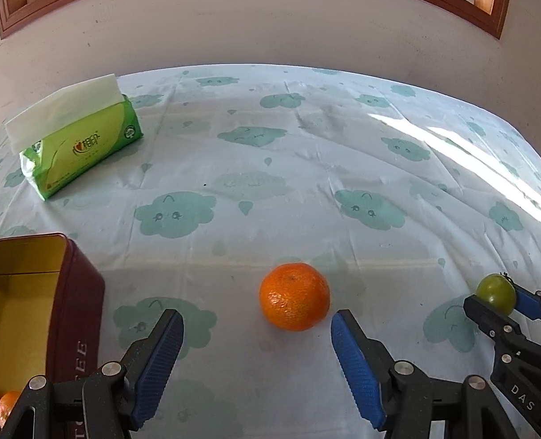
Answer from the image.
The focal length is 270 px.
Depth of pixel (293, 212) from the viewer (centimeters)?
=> 21.8cm
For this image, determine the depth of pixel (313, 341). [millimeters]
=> 152mm
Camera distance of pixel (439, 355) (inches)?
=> 5.7in
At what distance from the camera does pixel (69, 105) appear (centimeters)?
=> 20.1cm
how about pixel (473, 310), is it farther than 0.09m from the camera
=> yes
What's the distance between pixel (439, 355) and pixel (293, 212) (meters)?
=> 0.156m
